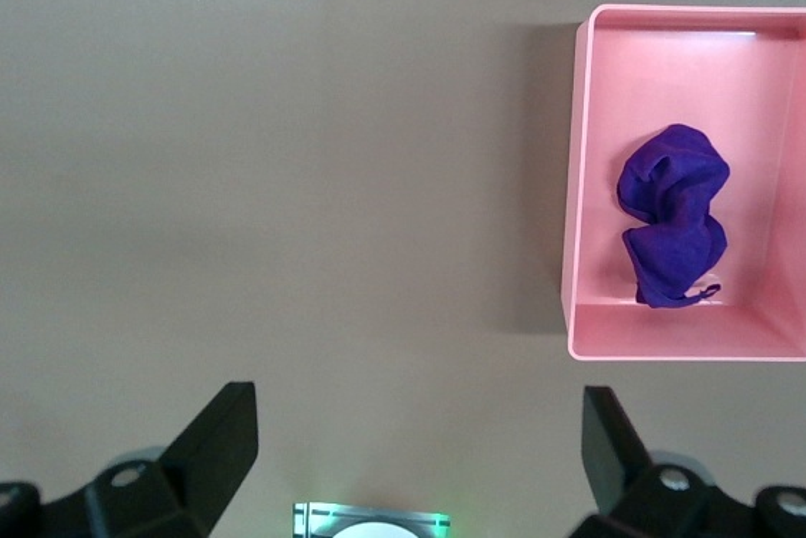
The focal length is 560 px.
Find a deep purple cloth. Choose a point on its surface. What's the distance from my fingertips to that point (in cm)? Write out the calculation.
Where the fingertips would meet: pixel (425, 398), depth ≈ 16.4 cm
Deep purple cloth: pixel (670, 180), depth ≈ 53.8 cm
Ahead = object depth - fingertip depth = 53.8 - 16.4 = 37.4 cm
Right of the fingertips ≈ 21.3 cm
Down from the fingertips ≈ -7.5 cm
Straight-line distance = √(ahead² + right² + down²) = √(37.4² + 21.3² + (-7.5)²) = 43.7 cm
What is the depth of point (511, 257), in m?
0.605
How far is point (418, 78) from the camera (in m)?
0.556
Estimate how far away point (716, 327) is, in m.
0.572
